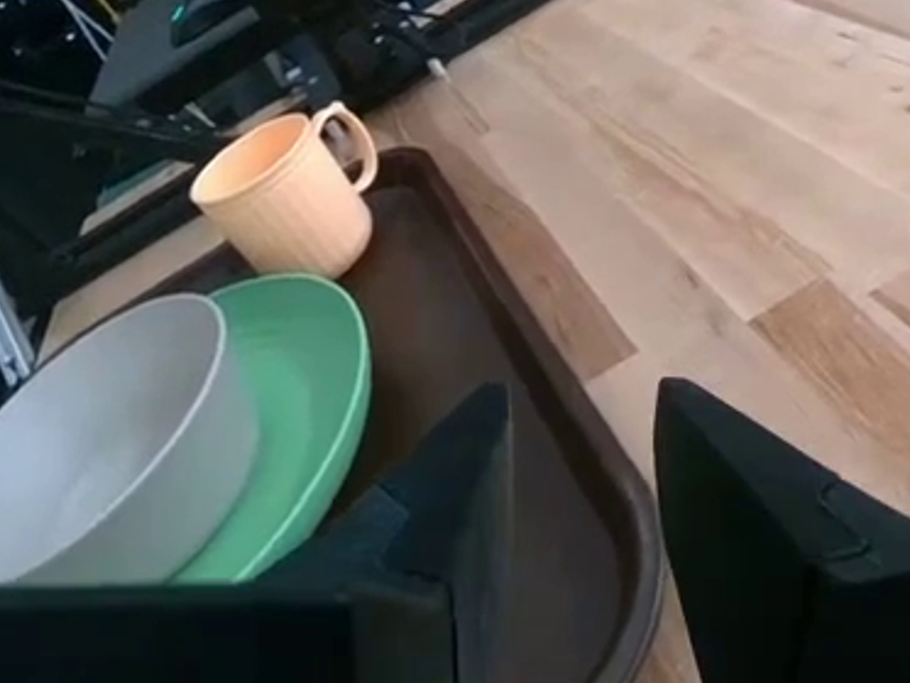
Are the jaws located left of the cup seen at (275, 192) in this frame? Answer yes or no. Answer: no
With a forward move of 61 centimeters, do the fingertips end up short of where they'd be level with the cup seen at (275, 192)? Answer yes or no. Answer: no
